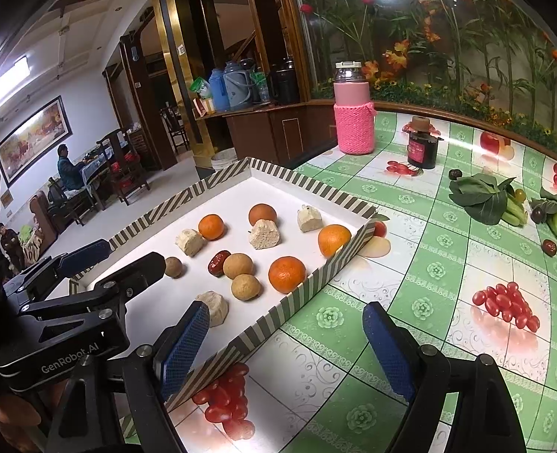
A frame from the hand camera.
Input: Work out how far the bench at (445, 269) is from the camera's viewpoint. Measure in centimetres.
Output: Its depth is about 17.6cm.
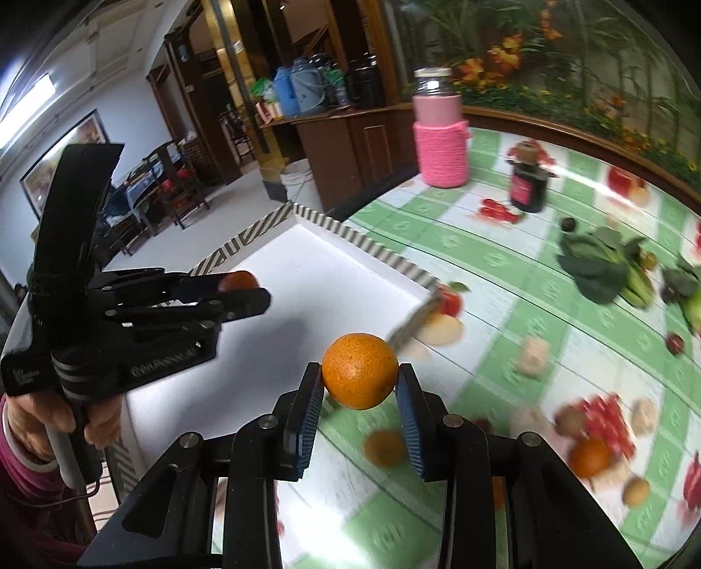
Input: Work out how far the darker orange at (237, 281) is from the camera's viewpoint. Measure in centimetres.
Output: Its depth is about 17.5cm.
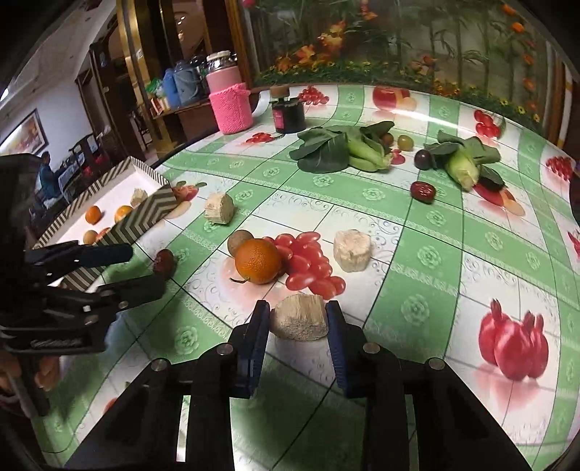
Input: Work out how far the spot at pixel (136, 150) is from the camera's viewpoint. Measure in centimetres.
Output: Its depth is about 268.3cm.
